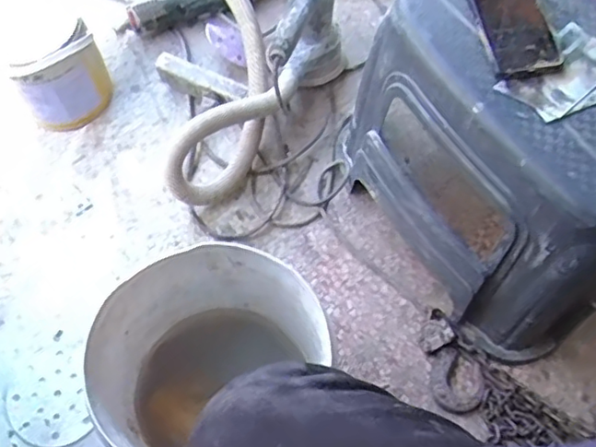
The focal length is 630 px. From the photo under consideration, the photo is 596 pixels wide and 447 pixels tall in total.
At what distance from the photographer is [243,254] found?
0.721 metres

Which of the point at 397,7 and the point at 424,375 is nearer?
the point at 397,7

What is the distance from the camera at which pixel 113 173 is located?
41.82 inches

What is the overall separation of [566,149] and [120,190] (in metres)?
0.687

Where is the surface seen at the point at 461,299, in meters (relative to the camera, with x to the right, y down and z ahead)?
(0.220, 0.104, 0.862)

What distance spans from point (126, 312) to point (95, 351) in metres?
0.074

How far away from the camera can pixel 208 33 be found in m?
1.150

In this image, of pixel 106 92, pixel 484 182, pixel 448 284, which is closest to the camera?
pixel 484 182

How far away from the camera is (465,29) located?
2.481ft

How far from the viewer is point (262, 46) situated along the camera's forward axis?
1.071 metres

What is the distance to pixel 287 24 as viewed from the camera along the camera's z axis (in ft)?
3.197

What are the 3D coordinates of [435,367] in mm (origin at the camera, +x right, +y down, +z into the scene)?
(194, 205, 892)

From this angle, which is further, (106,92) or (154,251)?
(106,92)

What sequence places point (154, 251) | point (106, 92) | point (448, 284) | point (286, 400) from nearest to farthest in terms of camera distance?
point (286, 400) < point (448, 284) < point (154, 251) < point (106, 92)

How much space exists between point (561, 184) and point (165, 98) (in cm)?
71.5

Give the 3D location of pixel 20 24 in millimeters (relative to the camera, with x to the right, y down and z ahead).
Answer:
(-539, -383, 1238)

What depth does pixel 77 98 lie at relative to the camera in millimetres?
1079

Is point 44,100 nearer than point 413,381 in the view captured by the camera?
No

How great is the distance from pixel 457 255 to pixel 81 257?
57.2cm

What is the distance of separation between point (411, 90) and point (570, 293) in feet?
1.005

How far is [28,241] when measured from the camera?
100.6cm

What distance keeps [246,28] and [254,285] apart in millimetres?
500

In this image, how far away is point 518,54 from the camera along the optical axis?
728 mm
